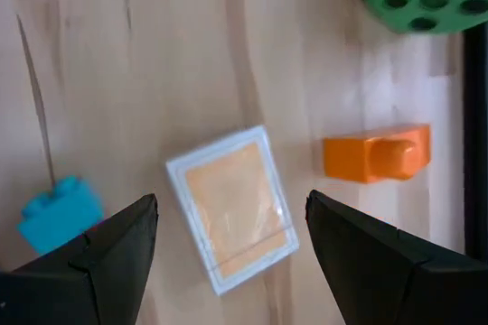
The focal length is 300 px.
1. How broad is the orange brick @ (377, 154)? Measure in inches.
1.3 in
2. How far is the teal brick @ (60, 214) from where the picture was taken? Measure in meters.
0.140 m
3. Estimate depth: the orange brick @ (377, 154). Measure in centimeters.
19.0 cm
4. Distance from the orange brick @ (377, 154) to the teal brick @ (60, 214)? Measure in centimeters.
19.0 cm
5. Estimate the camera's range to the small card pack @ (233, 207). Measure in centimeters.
18.8 cm
